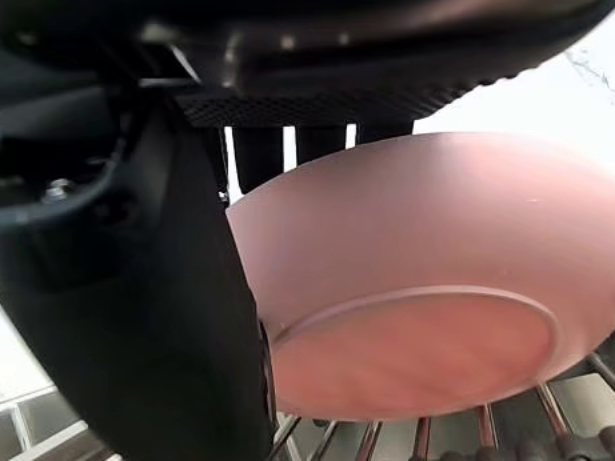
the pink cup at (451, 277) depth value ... 9.4 centimeters
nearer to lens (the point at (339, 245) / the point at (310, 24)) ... The point at (310, 24)
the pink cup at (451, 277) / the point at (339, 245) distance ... 2.7 centimeters
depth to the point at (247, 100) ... 7.0 centimeters
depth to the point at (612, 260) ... 10.4 centimeters
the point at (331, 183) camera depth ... 9.8 centimeters
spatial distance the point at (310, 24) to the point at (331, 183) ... 5.0 centimeters
